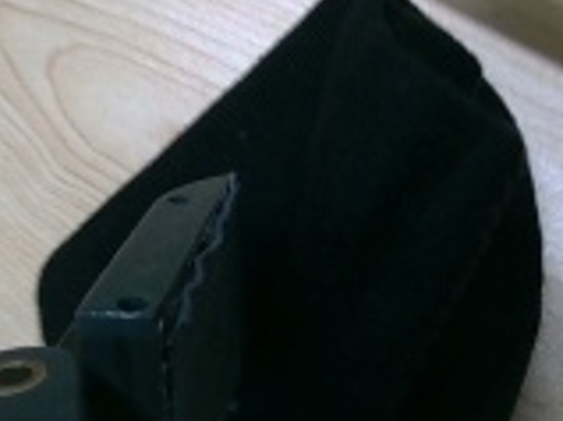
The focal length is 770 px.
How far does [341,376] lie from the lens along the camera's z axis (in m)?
0.12

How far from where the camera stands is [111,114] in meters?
0.18

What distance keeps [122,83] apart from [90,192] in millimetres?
27

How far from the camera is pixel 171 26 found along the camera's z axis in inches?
7.33

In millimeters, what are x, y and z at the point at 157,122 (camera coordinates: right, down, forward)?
(-28, -21, 181)

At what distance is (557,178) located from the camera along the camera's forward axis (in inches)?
5.77

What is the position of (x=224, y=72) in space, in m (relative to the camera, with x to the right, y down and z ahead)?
(-0.012, -0.032, 0.178)

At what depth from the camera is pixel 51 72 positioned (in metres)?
0.19

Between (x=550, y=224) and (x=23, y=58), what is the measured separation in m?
0.13

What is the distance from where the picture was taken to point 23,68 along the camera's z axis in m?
0.20

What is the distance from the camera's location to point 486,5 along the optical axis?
16.0 centimetres

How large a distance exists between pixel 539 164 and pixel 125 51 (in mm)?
101

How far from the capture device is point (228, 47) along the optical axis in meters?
0.18

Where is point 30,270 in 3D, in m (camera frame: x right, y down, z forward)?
(-0.056, 0.013, 0.182)

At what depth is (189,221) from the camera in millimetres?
92

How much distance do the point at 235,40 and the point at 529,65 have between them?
67mm
